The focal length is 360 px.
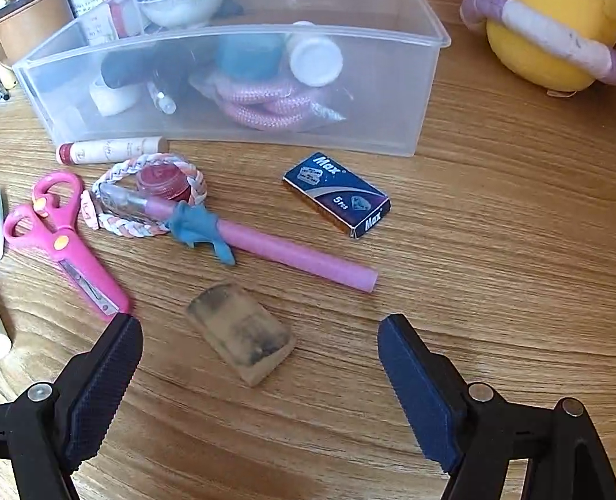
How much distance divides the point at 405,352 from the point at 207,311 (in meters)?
0.07

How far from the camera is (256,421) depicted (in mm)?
115

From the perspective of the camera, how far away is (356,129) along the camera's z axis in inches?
7.13

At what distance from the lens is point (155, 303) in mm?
141

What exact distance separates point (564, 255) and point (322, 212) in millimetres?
130

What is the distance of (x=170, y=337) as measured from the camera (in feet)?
0.43

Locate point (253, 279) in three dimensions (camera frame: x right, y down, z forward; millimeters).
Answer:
(-23, 12, 149)

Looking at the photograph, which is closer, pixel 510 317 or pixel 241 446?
pixel 241 446

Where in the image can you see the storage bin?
(242, 117)

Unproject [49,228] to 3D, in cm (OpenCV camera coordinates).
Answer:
(-14.2, -1.0, 16.0)

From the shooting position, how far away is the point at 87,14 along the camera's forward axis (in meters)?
0.20

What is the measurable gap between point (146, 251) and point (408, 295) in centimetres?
12.1

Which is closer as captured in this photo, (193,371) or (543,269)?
(193,371)

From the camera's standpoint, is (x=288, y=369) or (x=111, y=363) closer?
(x=111, y=363)

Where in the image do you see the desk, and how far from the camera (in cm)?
(467, 249), 15.5 cm

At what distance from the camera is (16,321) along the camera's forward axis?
13.2 cm

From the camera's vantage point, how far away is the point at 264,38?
0.459 feet

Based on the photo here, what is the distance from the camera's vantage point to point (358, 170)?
0.611 feet

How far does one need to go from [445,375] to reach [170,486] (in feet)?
0.32

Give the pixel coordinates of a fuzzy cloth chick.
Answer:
(559, 13)
